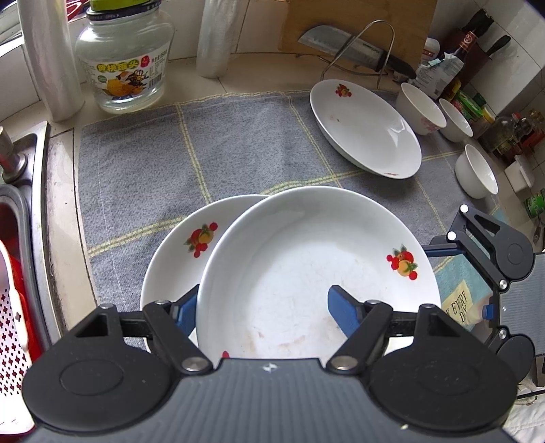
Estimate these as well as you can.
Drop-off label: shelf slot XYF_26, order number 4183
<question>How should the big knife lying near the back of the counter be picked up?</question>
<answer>By its handle, avoiding the blade</answer>
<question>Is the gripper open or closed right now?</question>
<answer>It looks open</answer>
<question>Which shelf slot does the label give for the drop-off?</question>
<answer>XYF_26</answer>
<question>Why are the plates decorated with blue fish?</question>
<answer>They aren't; the plates are decorated with red and yellow fruit or flowers with green leaves.</answer>
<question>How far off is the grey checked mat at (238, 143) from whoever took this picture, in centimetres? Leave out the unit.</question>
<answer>26.1</answer>
